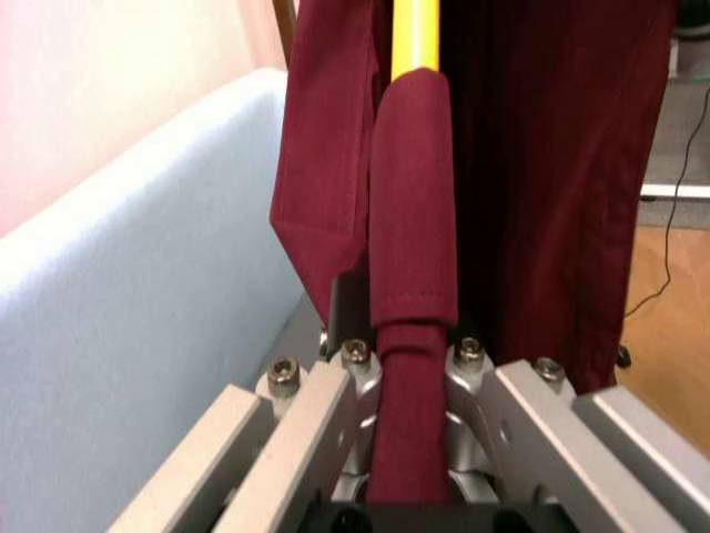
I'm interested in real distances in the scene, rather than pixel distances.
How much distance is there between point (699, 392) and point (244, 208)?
1.161 meters

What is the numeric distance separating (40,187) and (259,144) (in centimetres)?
34.9

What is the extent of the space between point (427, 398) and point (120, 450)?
1.886 ft

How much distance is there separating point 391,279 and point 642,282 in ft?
4.452

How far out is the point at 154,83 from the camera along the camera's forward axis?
0.679 m

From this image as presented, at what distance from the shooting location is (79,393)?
47.0cm

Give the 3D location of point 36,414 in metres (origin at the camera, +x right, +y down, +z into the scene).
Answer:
(-0.381, 0.133, 0.433)

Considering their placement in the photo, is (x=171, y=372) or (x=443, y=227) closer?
(x=443, y=227)

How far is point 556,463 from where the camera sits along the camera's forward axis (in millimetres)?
66

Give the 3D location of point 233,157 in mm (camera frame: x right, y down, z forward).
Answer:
(-217, -156, 667)

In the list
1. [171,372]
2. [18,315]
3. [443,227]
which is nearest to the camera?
[443,227]

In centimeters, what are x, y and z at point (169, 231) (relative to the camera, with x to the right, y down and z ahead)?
(-28.6, -4.4, 56.6)

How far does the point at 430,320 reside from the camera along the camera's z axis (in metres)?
0.108

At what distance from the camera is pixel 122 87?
630 mm

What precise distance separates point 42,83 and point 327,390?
0.673m

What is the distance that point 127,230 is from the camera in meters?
0.514

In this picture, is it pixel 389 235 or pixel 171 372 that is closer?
pixel 389 235

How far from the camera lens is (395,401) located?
0.335 feet

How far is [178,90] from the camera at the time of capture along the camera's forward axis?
0.724 metres

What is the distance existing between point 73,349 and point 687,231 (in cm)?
169.1

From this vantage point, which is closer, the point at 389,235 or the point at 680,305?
the point at 389,235

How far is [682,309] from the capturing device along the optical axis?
103.4 cm

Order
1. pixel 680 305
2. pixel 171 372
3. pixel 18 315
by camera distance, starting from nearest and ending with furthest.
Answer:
pixel 18 315, pixel 171 372, pixel 680 305
